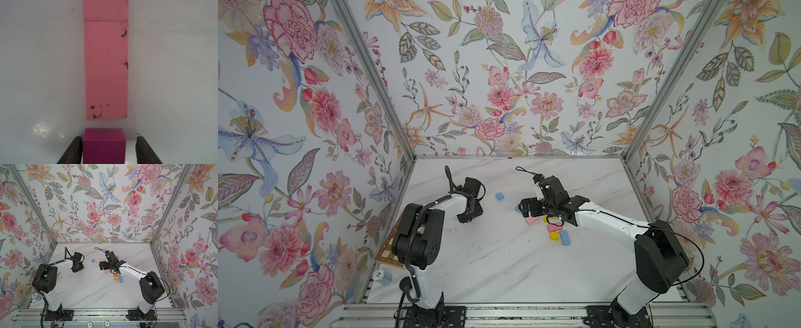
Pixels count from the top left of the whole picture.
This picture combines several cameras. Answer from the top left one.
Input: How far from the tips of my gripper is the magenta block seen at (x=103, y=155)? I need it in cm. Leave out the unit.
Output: 1.2
